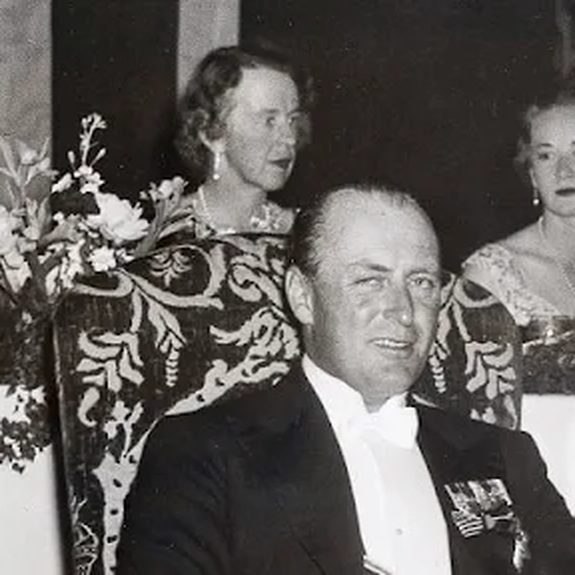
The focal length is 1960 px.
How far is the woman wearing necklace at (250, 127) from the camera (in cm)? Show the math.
Edge pixels: (242, 44), (242, 232)
Real size: about 34.0 cm
Size in the image = 232 - 44 = 188 px
Distance from the camera = focal length * real size / size in the image = 1960 * 34.0 / 188 = 354.5 cm
